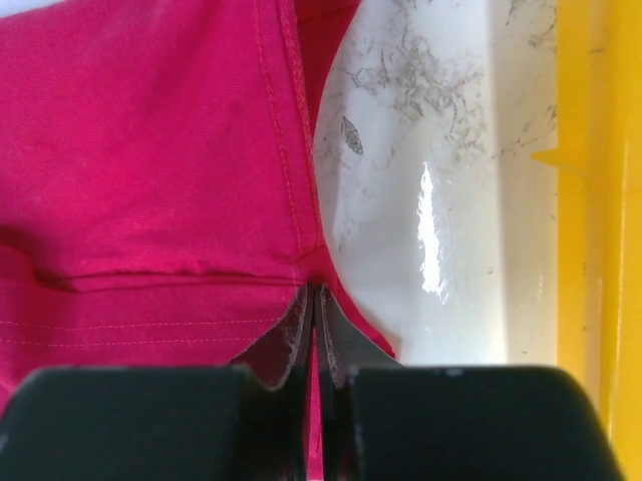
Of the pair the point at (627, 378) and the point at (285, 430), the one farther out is the point at (627, 378).
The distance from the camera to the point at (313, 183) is five inches.
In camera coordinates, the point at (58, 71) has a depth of five inches.
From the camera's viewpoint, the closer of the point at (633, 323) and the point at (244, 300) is the point at (633, 323).
